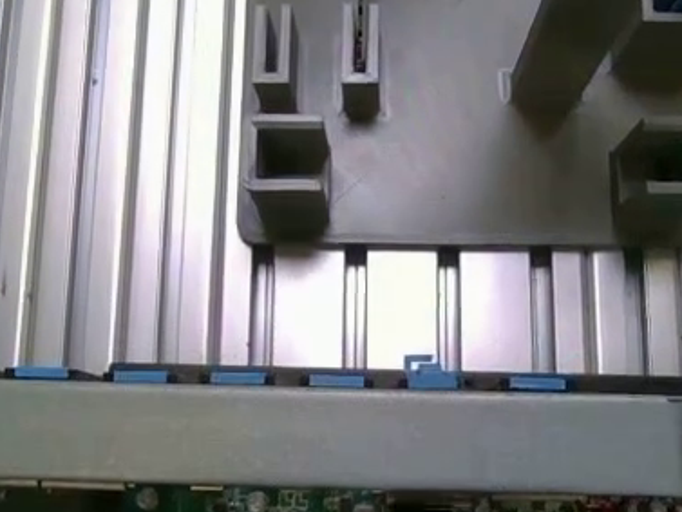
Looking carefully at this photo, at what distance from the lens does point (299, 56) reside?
31.9 centimetres

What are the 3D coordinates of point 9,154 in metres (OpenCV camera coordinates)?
(-0.146, -0.044, 0.323)

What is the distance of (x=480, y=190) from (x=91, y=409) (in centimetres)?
21.6

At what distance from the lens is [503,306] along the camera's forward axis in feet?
0.979

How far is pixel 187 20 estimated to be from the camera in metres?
0.336

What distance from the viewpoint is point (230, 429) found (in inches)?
4.72

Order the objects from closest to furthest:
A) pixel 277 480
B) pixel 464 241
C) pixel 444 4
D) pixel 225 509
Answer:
pixel 277 480
pixel 225 509
pixel 464 241
pixel 444 4

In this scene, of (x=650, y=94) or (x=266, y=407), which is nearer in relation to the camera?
(x=266, y=407)

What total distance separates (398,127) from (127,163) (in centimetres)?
12.0

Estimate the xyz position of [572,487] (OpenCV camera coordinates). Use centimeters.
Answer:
(3.9, 3.9, 11.6)

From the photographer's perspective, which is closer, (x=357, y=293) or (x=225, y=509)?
(x=225, y=509)

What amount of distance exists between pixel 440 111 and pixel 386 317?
3.62 inches

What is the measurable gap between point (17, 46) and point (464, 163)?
0.209 metres

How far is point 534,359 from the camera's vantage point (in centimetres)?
29.3

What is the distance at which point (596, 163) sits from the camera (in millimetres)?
304

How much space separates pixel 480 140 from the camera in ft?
1.010

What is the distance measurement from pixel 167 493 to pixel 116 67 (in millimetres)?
189

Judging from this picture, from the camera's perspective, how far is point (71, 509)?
0.795ft

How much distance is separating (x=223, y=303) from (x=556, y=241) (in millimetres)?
143

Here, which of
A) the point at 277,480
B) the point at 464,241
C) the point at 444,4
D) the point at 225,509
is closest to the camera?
the point at 277,480

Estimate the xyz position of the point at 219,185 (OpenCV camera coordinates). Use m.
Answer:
(-0.053, -0.030, 0.317)

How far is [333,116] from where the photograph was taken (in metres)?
0.313
